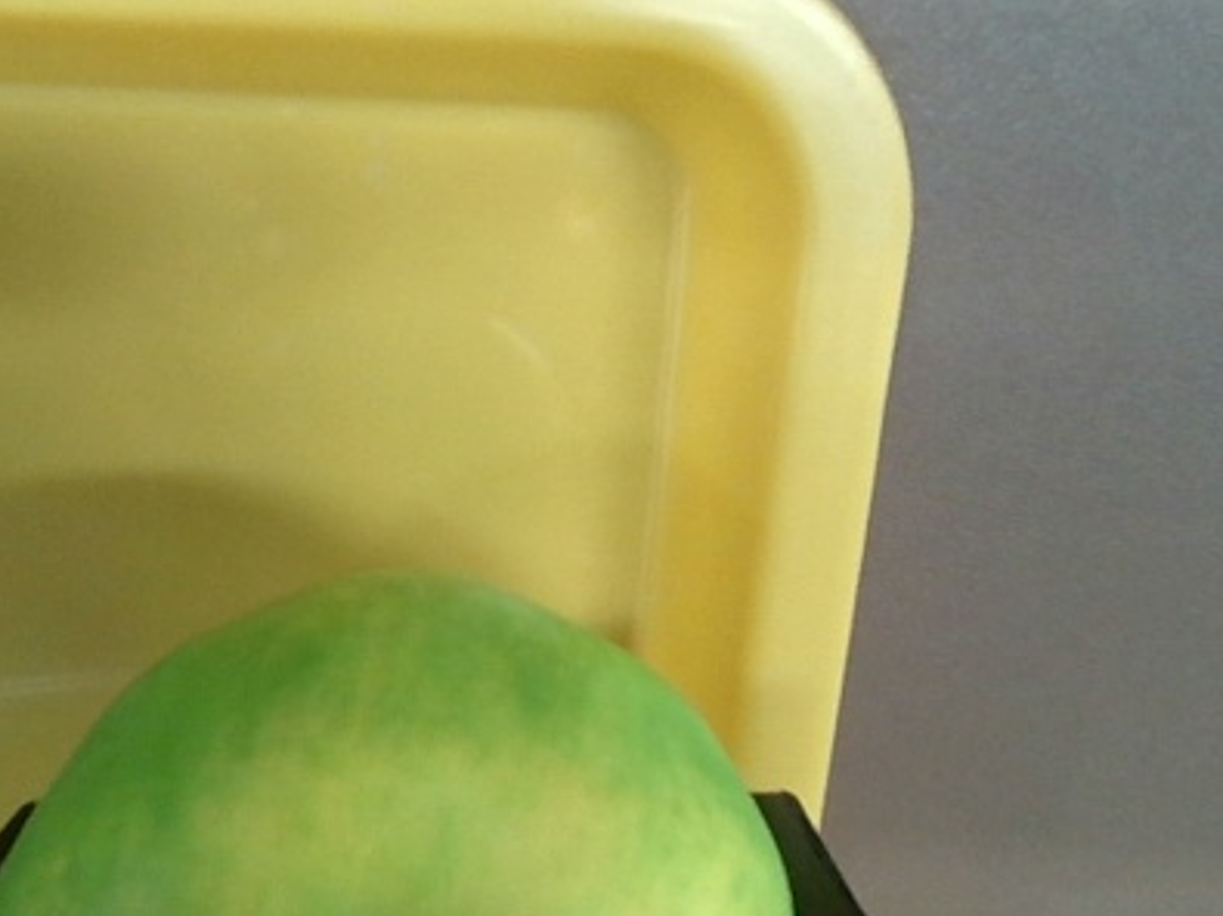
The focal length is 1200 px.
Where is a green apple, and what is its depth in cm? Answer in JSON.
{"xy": [397, 855], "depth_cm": 10.0}
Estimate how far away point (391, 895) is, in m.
0.10
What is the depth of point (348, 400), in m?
0.17
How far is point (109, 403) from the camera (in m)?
0.17
